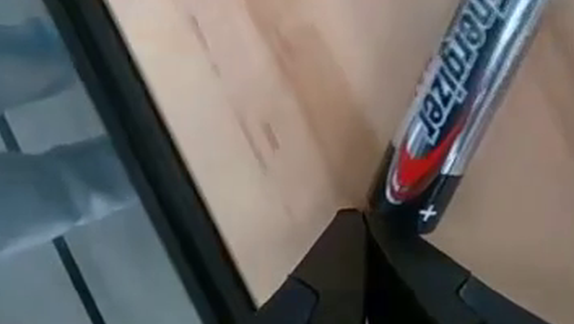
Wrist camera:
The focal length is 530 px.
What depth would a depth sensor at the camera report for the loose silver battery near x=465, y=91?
0.084 m

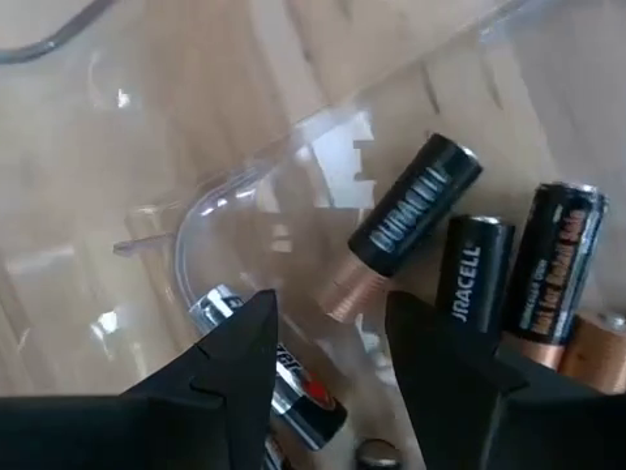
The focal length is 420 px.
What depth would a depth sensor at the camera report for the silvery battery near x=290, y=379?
0.112 m

